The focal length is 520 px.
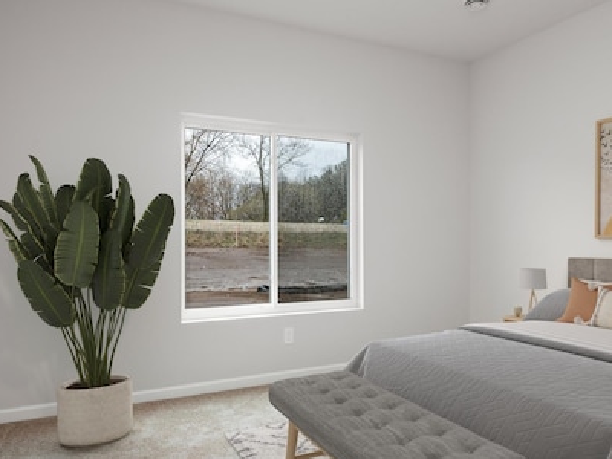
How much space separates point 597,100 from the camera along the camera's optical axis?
3575 millimetres

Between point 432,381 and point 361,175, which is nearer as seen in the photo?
point 432,381

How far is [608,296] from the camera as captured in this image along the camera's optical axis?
110 inches

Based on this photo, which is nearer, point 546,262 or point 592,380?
point 592,380

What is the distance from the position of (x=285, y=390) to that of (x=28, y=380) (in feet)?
6.36

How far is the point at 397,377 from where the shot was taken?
7.84ft

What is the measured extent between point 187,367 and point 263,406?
632 mm

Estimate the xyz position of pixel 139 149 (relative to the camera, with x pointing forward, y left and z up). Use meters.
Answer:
(3.55, 1.11, 0.54)

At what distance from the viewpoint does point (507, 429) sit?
5.86 feet

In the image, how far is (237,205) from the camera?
4.01 m

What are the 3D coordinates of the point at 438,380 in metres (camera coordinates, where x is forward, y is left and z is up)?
(2.18, -0.57, -0.65)

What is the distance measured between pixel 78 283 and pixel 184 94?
1.60 metres

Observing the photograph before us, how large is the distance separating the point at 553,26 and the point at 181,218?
315 cm

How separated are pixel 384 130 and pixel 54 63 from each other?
2473 millimetres

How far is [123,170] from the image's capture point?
11.5 feet

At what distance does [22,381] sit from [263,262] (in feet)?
5.82

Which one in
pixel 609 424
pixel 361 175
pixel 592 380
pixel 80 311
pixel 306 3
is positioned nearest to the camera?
pixel 609 424

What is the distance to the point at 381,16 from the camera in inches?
150

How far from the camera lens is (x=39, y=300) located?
271cm

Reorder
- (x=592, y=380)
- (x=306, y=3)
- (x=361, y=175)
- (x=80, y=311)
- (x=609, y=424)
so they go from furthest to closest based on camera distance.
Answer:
(x=361, y=175) > (x=306, y=3) > (x=80, y=311) > (x=592, y=380) > (x=609, y=424)

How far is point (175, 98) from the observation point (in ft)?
12.0

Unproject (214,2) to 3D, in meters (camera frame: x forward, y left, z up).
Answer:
(3.65, 0.62, 1.57)

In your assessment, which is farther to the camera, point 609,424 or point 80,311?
point 80,311
